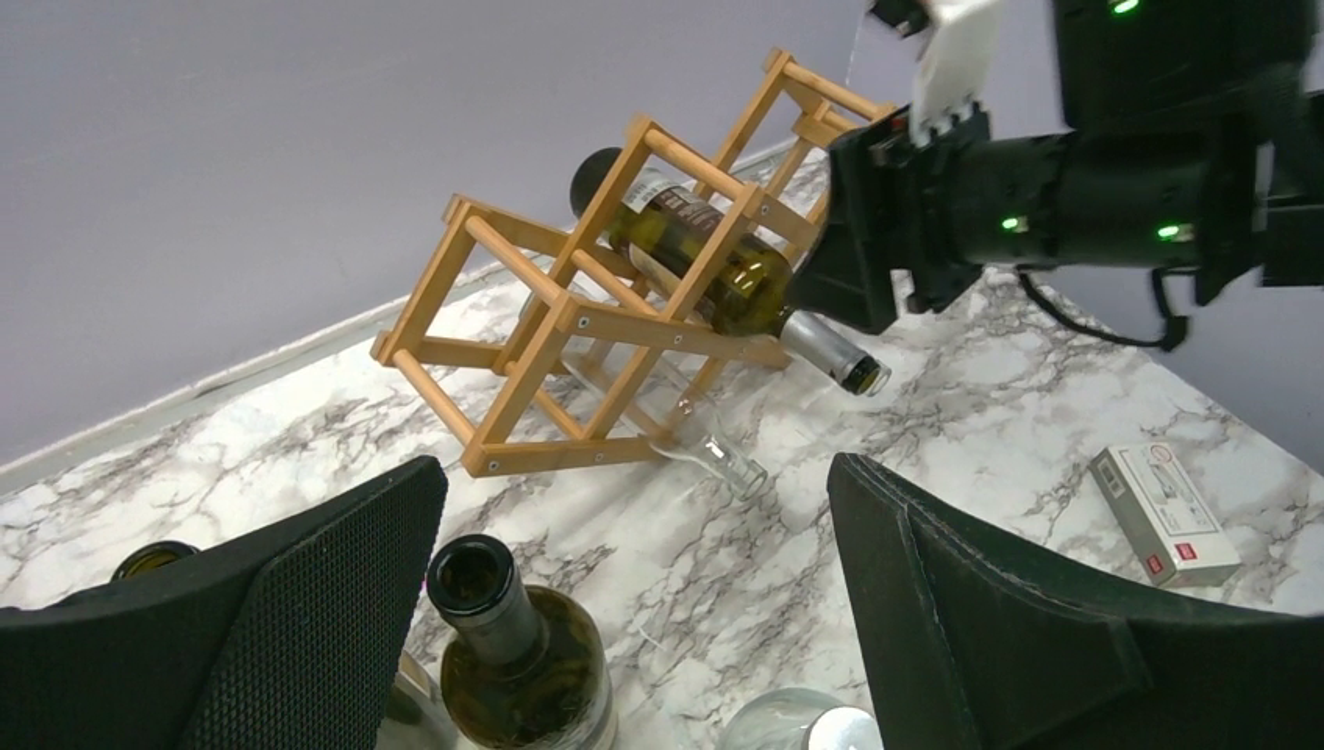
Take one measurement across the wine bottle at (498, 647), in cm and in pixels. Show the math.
Real size: about 6.7 cm
Edges: (444, 655), (597, 633)
Size in pixels = sqrt((597 - 444)^2 + (655 - 633)^2) = 155 px
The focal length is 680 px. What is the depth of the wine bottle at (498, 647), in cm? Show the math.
Distance from the camera = focal length * real size / size in pixels = 680 * 6.7 / 155 = 29.4 cm
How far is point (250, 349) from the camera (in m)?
0.646
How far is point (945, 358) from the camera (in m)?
0.667
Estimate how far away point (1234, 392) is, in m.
0.663
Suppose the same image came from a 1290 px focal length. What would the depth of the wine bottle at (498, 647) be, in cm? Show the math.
Distance from the camera = focal length * real size / size in pixels = 1290 * 6.7 / 155 = 55.8 cm
